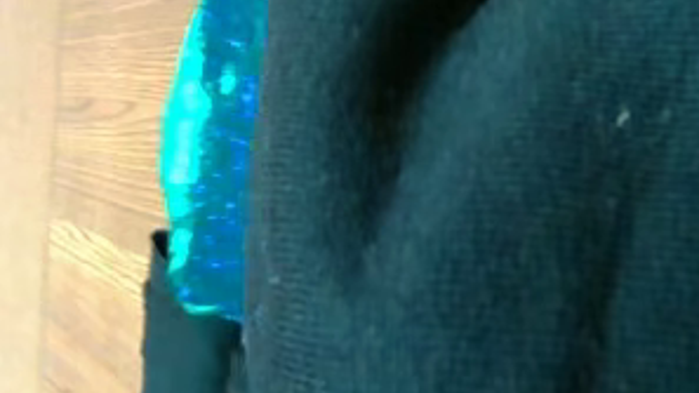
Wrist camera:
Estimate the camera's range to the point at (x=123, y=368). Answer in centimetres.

64.1 cm

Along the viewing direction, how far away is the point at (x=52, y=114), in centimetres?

83.2 cm

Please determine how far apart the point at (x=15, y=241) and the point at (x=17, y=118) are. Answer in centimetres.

12.7 cm

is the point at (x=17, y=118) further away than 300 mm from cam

yes

